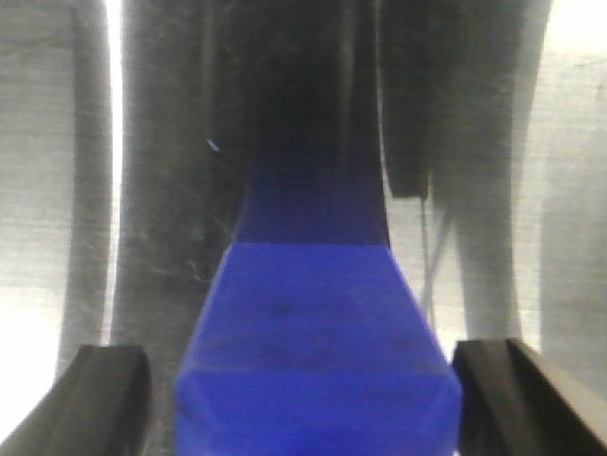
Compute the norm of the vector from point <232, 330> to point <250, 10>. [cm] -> 7.6 cm
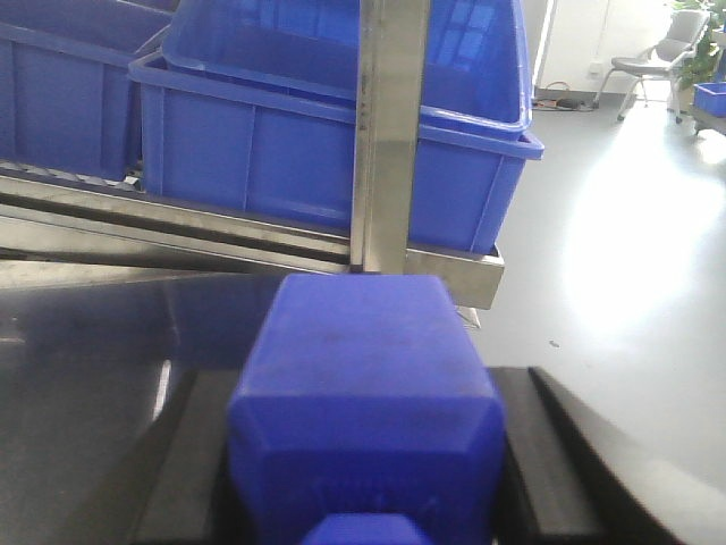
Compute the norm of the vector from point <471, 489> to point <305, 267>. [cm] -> 59.0 cm
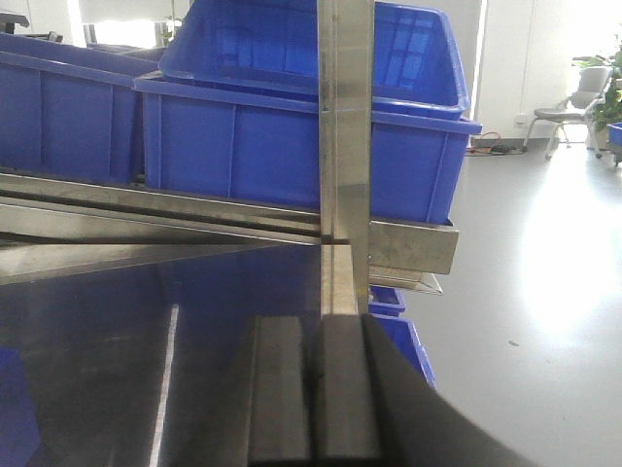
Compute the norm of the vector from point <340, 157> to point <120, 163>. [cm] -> 35.6 cm
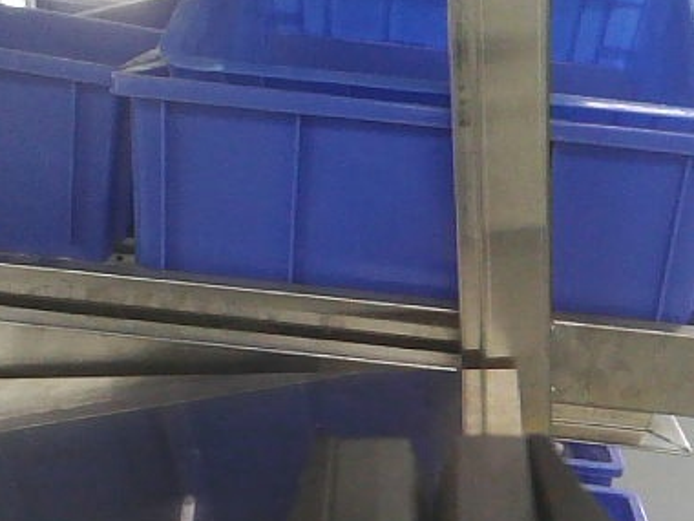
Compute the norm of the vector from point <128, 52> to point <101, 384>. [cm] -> 40.6 cm
